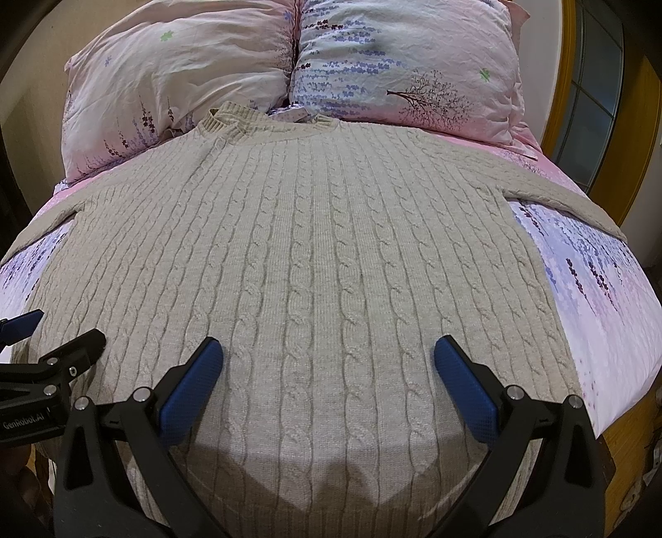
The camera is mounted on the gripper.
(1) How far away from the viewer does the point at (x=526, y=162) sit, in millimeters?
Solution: 323 mm
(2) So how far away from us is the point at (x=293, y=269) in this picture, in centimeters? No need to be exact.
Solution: 14 cm
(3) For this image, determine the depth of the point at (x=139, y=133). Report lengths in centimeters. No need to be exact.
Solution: 30 cm
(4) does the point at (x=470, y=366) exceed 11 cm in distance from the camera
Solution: No
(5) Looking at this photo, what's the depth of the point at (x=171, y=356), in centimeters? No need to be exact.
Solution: 10 cm
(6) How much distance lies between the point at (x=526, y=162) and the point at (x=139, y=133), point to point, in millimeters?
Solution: 679 mm
